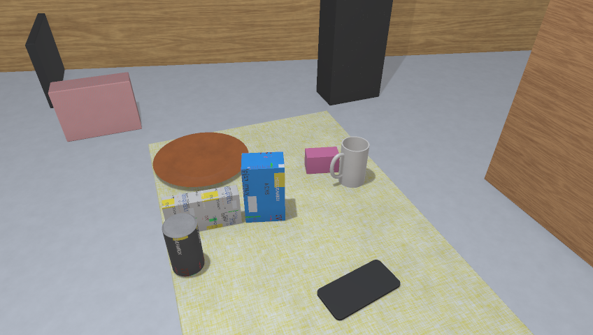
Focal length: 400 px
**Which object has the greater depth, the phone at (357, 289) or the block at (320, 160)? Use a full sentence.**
From the camera's viewpoint, the farther of the phone at (357, 289) and the block at (320, 160) is the block.

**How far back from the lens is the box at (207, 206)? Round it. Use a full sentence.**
The distance between the lens and the box at (207, 206) is 88 centimeters.

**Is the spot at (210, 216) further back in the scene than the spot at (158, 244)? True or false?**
False

